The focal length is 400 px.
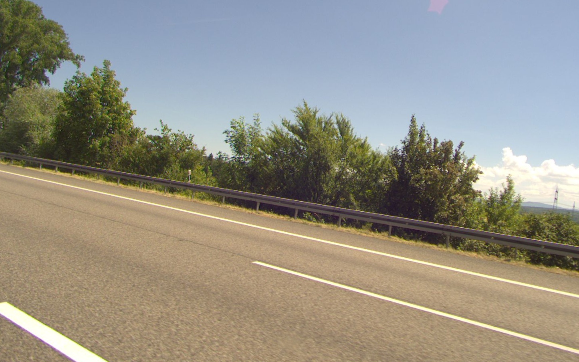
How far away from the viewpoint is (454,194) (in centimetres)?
1536

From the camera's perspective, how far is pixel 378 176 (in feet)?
58.3

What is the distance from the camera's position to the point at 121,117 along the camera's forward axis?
30811 mm

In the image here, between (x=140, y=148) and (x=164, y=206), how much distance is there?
41.2 feet

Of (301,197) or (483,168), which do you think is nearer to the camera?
(483,168)

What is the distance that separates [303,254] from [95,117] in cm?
2572

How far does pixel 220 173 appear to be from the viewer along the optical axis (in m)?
20.5

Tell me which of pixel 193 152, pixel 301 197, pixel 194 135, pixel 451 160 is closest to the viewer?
pixel 451 160

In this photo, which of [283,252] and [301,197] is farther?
[301,197]

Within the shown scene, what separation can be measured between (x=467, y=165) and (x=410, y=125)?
288cm

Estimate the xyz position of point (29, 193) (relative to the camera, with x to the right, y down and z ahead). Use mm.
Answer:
(-8463, 410, 13795)

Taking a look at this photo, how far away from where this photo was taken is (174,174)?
24420mm

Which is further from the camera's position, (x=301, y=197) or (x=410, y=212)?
(x=301, y=197)

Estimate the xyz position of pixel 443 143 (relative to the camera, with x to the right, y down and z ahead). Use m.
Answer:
(5.96, -1.41, 14.84)

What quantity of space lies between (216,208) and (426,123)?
949 centimetres

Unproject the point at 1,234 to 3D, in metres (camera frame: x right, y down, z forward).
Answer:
(-4.79, 0.86, 7.07)

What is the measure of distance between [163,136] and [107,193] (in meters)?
8.88

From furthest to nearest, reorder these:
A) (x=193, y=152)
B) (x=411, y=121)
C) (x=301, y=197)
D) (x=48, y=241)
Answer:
(x=193, y=152), (x=301, y=197), (x=411, y=121), (x=48, y=241)

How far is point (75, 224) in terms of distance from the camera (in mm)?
8960

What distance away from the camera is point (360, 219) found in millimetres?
13850

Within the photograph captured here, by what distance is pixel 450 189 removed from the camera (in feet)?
49.7

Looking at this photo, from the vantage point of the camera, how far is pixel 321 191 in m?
18.2

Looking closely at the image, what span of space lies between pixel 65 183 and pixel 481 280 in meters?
19.3
